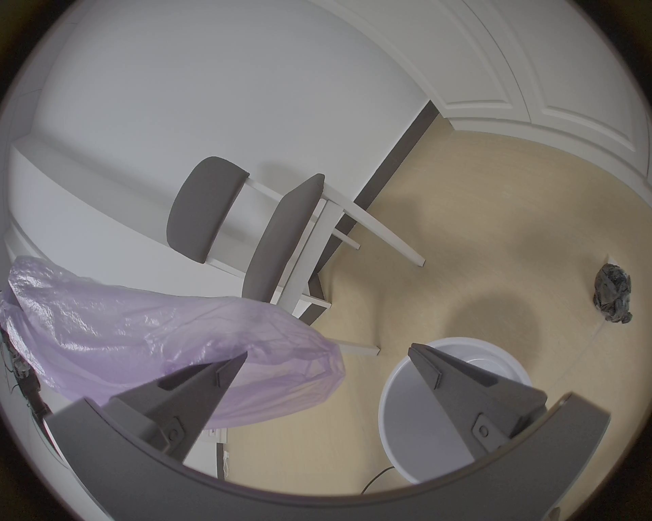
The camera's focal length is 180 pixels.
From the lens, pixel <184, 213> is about 20 inches away.
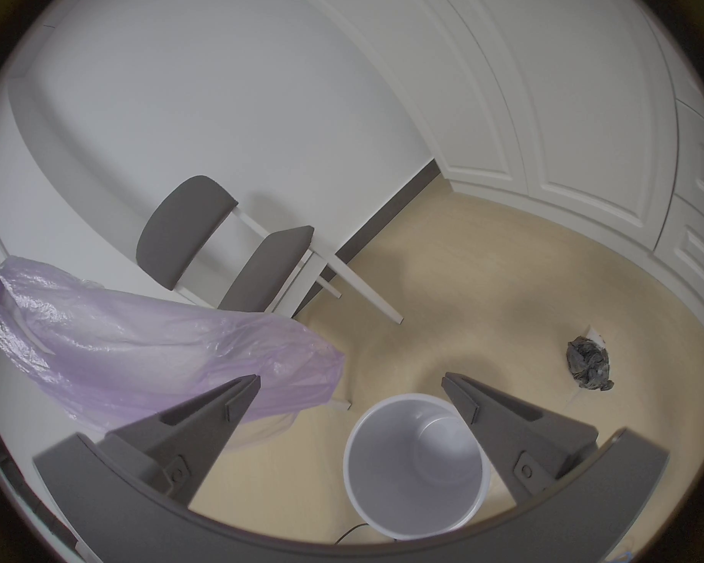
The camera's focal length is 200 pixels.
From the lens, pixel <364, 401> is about 22 inches away.
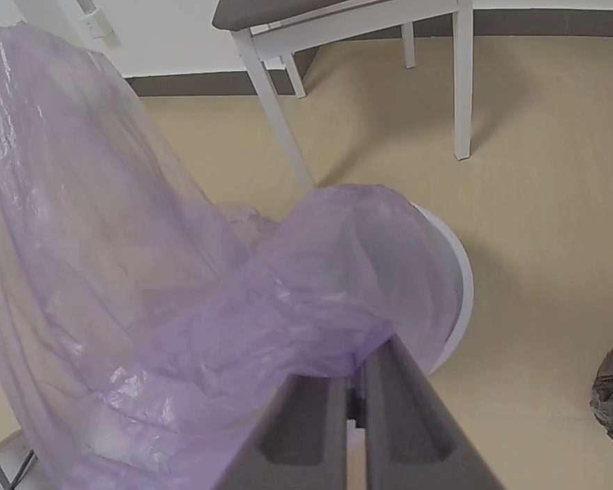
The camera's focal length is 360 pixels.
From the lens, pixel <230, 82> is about 40 inches away.
